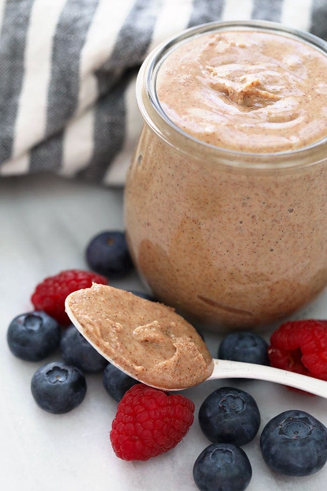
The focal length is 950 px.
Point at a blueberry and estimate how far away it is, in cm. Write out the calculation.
Pixel: (229, 416)
Edge pixels: (200, 408), (259, 425)
Span in the image = √((259 - 200)² + (425 - 408)²) = 61 px
Physical span ≈ 1.6 cm
Depth = focal length · physical span / span in the image = 950 · 1.6 / 61 = 24.9 cm
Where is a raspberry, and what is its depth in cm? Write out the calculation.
Pixel: (149, 422)
Edge pixels: (112, 444), (188, 399)
Span in the image = √((188 - 112)² + (444 - 399)²) = 88 px
Physical span ≈ 2.2 cm
Depth = focal length · physical span / span in the image = 950 · 2.2 / 88 = 23.8 cm
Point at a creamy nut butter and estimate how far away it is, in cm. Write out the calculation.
Pixel: (142, 336)
Edge pixels: (68, 295), (208, 376)
Span in the image = √((208 - 68)² + (376 - 295)²) = 162 px
Physical span ≈ 4.1 cm
Depth = focal length · physical span / span in the image = 950 · 4.1 / 162 = 24.0 cm
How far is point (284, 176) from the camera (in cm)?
23.2
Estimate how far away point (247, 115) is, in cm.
23.4
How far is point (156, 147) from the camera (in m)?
0.24
